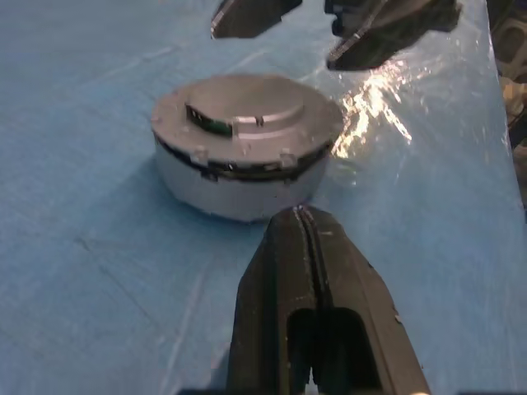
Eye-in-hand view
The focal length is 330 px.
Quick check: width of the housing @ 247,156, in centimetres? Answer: 8
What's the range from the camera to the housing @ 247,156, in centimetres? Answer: 13
